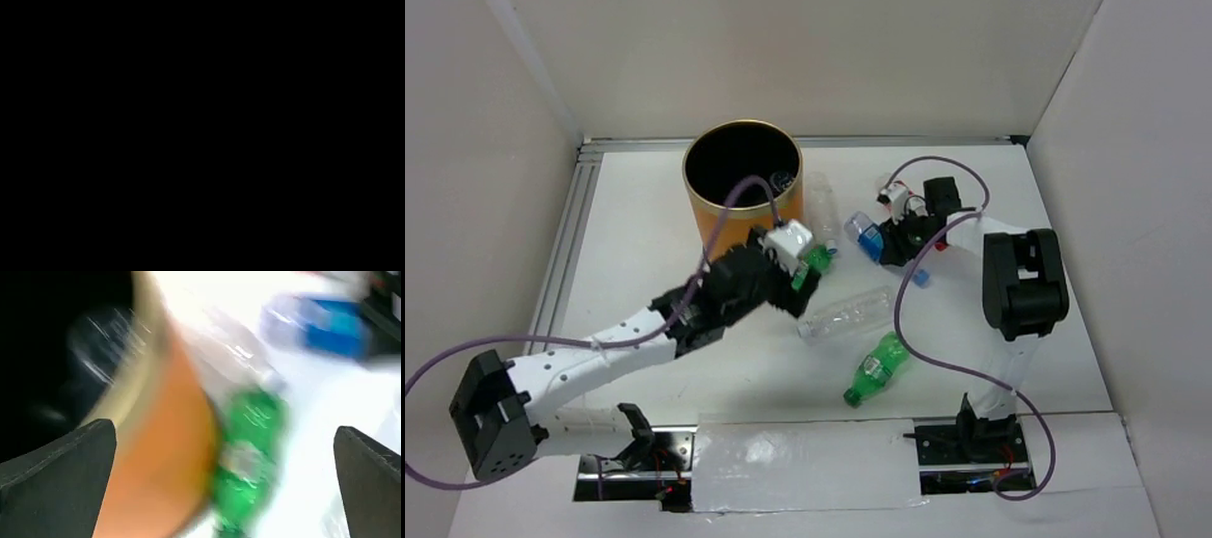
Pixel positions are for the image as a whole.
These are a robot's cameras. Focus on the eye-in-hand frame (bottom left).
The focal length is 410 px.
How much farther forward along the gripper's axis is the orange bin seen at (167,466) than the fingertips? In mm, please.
Roughly 62 mm.
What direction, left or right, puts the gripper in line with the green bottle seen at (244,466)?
Should be right.
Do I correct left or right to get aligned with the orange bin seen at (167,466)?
left
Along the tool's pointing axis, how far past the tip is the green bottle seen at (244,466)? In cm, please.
That'd be 10.1 cm.
